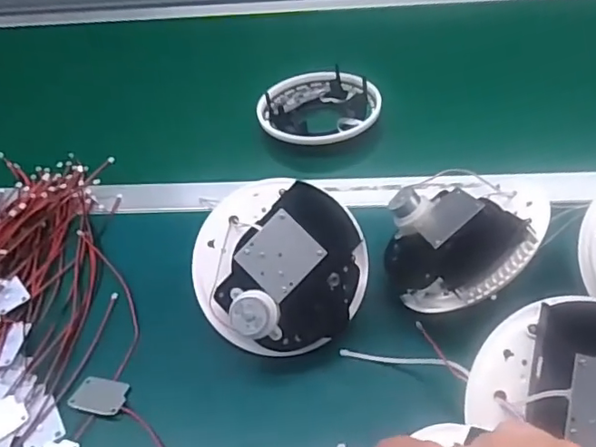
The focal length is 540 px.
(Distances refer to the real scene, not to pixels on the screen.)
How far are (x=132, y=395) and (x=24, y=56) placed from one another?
95.0 cm

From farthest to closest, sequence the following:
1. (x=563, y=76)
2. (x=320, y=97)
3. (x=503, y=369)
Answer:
(x=563, y=76), (x=320, y=97), (x=503, y=369)

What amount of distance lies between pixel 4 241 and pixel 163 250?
0.450 feet

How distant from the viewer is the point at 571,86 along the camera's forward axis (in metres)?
1.061

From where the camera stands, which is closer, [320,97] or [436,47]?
[320,97]

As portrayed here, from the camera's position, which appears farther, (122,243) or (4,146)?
(4,146)

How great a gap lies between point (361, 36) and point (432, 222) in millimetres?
902

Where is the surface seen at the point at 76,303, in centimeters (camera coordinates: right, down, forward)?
(-17.6, 6.4, 45.4)

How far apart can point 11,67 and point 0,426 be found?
37.86 inches

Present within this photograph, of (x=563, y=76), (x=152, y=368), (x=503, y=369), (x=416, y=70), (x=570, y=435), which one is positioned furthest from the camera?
(x=416, y=70)

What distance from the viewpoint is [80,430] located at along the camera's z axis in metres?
0.377

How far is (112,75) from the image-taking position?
111.4 cm

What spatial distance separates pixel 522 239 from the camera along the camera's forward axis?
1.111 feet

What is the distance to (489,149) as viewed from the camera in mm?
1199

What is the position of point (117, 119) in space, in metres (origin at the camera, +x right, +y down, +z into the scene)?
(-0.374, -0.220, 1.166)

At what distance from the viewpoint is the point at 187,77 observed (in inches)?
46.02

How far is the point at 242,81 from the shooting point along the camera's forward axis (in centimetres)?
121.1

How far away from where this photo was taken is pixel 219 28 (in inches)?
45.12

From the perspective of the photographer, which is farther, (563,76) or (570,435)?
(563,76)

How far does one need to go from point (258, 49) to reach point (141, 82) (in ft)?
0.841

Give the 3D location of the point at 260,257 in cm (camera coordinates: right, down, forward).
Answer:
(-2.4, 2.3, 37.2)

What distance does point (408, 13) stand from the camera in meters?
1.144

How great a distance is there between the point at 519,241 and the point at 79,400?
31.8 centimetres
